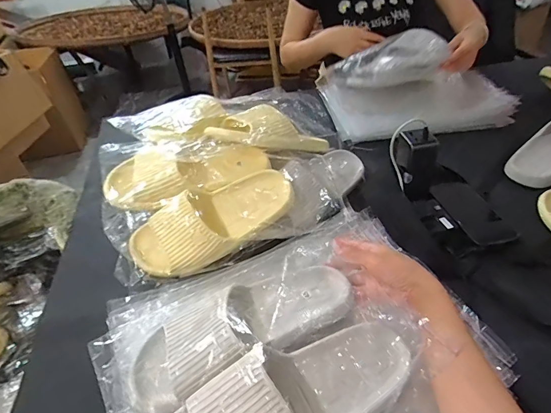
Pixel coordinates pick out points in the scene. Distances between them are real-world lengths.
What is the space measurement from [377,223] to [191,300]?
0.295 meters

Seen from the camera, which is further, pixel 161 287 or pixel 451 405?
pixel 161 287

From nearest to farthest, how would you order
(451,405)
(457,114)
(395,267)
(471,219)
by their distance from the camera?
(451,405), (395,267), (471,219), (457,114)

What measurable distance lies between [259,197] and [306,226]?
0.092 metres

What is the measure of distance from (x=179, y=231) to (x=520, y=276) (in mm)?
492

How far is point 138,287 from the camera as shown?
1.789ft

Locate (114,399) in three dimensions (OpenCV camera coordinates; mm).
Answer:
(-177, 214, 420)

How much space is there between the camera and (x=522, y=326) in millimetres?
448

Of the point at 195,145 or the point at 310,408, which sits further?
the point at 195,145

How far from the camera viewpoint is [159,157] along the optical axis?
1.949ft

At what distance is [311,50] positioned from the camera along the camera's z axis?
3.871 feet

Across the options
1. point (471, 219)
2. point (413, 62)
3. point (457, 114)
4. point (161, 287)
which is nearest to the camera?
point (161, 287)

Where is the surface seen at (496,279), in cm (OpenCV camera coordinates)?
(31.3, 10.4, 49.8)

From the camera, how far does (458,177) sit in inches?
26.86

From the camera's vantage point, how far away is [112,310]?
19.72 inches

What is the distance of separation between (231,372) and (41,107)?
7.369ft

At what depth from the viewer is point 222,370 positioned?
36.4cm

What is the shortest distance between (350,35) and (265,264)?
2.747 ft

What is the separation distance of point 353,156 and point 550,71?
64.5cm

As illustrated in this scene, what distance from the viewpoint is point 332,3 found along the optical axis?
1215 mm

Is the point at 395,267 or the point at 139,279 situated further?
the point at 139,279

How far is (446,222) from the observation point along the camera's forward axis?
562mm

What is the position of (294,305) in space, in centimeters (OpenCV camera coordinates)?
(2.5, 12.6, 46.5)
